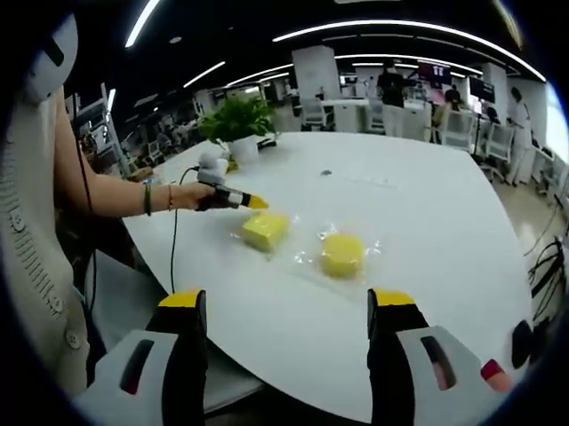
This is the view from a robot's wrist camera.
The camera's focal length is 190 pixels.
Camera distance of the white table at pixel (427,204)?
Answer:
approx. 40.7 cm
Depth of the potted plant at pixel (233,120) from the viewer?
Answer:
approx. 74.6 cm
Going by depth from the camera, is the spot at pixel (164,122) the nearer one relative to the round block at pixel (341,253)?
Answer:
no
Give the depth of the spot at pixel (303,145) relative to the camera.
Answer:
approx. 95.7 cm
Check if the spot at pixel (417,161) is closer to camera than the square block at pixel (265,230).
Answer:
no
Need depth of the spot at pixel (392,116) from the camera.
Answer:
approx. 216.7 cm
